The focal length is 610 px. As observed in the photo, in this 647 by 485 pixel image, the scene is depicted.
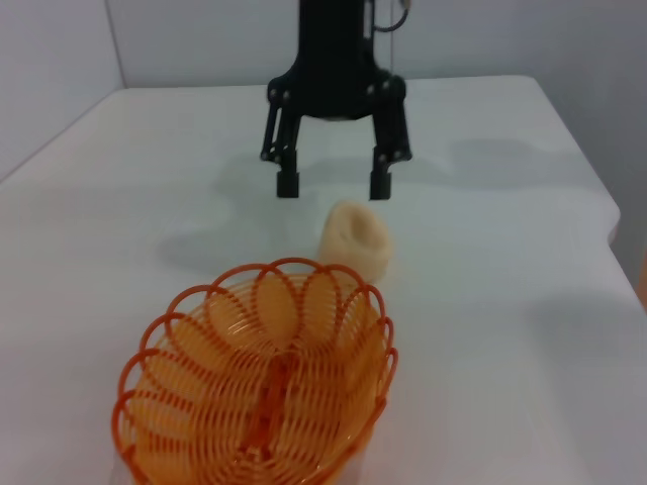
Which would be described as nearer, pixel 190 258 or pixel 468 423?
pixel 468 423

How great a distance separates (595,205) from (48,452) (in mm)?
450

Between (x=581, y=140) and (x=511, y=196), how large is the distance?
392 mm

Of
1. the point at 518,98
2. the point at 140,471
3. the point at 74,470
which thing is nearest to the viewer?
the point at 140,471

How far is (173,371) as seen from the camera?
32.9 cm

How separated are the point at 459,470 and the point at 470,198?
0.297m

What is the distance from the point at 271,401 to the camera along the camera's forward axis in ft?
1.076

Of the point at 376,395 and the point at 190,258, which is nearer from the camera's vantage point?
the point at 376,395

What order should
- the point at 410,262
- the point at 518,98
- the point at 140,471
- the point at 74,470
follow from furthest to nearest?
the point at 518,98
the point at 410,262
the point at 74,470
the point at 140,471

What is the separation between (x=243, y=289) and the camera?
0.379m

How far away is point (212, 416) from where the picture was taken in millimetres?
322

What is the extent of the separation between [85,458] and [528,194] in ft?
1.356

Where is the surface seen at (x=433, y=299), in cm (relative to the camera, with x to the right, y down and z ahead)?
(8.0, 3.8, 42.6)

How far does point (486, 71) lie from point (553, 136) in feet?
0.735

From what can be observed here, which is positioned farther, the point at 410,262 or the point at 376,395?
the point at 410,262

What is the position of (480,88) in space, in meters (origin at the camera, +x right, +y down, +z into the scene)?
(0.214, -0.206, 0.811)

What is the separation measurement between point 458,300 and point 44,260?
12.81 inches

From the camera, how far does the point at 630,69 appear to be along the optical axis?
0.810 m

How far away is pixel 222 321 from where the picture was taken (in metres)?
0.368

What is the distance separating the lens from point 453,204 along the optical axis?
0.544 metres

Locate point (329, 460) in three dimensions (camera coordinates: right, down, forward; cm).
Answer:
(0.6, 10.1, 29.0)

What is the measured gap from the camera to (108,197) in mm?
590

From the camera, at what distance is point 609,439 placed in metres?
0.318
